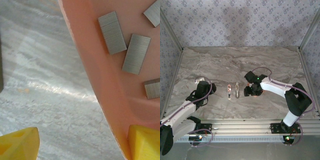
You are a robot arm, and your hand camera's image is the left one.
Question: Tell which is farther away: the surface at (x=53, y=142) or the surface at (x=60, y=22).
Answer: the surface at (x=53, y=142)

Question: Depth to the surface at (x=133, y=28), please.
Answer: 10.1 centimetres

Question: Is the surface at (x=59, y=157) more in the foreground than the surface at (x=101, y=4)?
Answer: no

Question: Say whether the surface at (x=72, y=83) is located less than 22 centimetres from the camera that shot this.
Answer: yes

Question: What's the depth of the surface at (x=11, y=17) in this frame?
Answer: 11.7 centimetres

